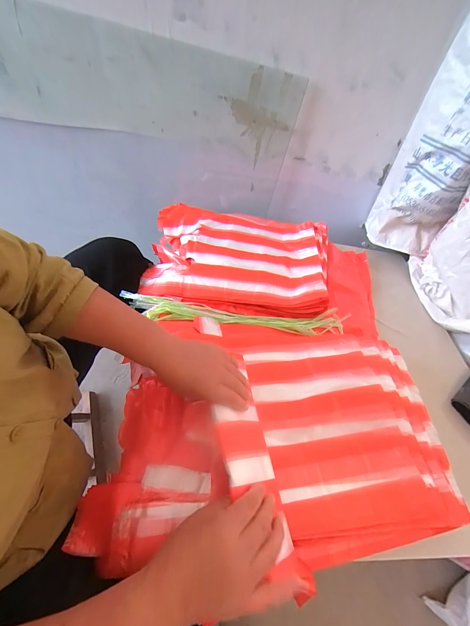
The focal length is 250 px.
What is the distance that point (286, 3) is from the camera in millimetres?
406

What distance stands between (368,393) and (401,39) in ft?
2.363

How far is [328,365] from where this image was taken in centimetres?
47.1

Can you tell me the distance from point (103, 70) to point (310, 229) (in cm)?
61.9

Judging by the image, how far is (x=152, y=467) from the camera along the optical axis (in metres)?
0.360

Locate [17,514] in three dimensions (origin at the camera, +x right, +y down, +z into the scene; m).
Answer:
(-0.219, 0.203, 0.247)

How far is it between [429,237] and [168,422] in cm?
89.6

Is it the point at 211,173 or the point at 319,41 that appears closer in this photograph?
the point at 319,41

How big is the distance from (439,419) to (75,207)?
1.287 metres

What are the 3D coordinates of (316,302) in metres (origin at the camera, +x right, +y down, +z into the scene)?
(0.183, -0.024, 0.553)

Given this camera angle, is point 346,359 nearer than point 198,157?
Yes

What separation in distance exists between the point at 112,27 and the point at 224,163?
0.383 m

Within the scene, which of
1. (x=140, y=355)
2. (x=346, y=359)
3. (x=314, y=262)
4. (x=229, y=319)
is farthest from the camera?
(x=314, y=262)

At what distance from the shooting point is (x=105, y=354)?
86.4cm

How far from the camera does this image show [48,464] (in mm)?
329

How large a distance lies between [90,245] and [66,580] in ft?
1.855

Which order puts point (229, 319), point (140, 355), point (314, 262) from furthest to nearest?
1. point (314, 262)
2. point (229, 319)
3. point (140, 355)

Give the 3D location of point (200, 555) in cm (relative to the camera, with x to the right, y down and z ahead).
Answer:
(-3.5, 24.7, 24.9)

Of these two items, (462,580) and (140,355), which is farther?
(462,580)

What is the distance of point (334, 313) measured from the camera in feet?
1.958

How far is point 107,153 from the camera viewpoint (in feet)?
2.376

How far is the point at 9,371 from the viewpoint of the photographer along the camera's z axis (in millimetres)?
269

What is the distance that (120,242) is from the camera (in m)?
0.606
